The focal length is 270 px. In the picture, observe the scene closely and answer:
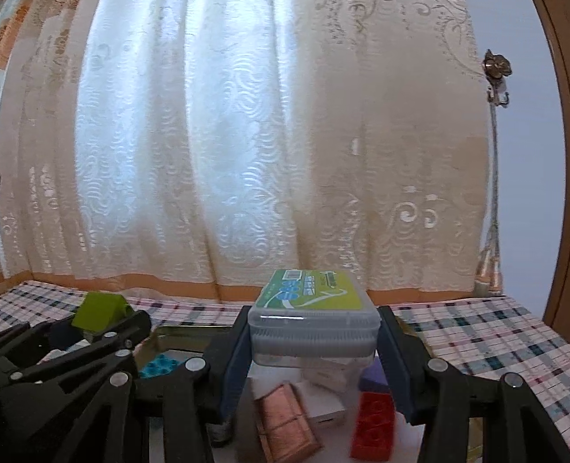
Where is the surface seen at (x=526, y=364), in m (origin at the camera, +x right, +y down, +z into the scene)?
(0.292, 0.164, 0.200)

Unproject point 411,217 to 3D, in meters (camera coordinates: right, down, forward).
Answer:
(0.185, -0.022, 0.368)

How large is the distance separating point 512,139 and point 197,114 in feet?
1.914

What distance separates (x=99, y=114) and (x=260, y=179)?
35.3 cm

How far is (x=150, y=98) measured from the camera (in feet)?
1.203

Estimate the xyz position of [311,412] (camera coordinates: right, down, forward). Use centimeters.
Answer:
(1.8, 14.7, 18.3)

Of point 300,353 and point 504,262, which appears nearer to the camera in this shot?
point 300,353

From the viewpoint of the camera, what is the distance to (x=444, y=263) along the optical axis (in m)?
0.386

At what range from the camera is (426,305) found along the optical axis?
15.42 inches

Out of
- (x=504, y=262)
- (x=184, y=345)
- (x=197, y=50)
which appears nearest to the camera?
(x=184, y=345)

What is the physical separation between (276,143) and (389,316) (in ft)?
1.024

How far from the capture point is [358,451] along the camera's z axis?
0.465 feet

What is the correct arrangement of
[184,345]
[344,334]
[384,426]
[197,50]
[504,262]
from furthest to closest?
[504,262], [197,50], [184,345], [384,426], [344,334]

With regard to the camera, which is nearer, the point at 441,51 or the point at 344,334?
the point at 344,334

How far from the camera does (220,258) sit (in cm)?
43.3

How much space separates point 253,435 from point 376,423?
9.6 centimetres

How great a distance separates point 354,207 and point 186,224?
26.0cm

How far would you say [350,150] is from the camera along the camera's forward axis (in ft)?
1.184

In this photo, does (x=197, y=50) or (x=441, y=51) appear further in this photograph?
(x=197, y=50)

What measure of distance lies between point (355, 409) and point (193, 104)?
449 mm

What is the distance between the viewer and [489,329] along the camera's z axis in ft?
0.971

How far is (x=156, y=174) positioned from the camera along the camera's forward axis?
15.56 inches

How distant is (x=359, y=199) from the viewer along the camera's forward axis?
0.377 m
